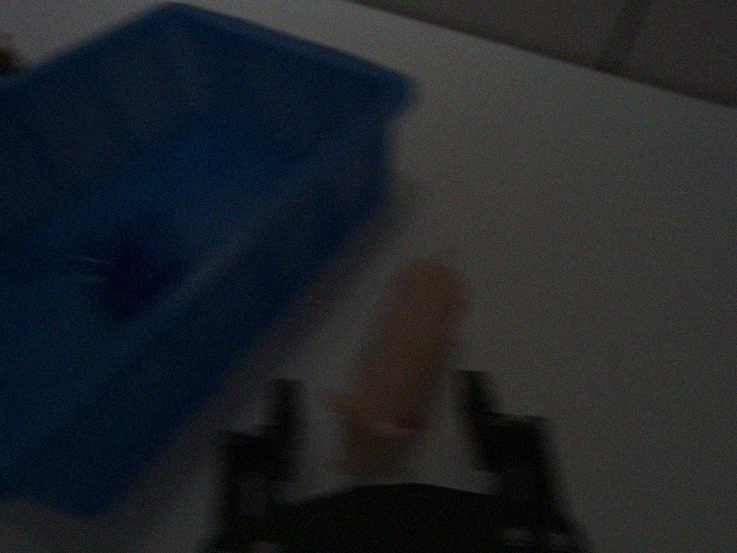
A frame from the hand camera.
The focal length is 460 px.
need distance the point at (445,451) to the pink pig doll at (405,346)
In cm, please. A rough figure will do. 5
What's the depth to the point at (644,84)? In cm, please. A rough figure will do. 35
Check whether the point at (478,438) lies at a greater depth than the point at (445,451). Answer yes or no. No
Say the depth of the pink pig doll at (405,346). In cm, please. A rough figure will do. 17
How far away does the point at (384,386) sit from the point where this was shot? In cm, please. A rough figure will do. 16
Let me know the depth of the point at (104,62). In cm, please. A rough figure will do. 25
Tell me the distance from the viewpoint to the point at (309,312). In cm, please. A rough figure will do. 23
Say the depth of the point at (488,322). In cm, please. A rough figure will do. 23
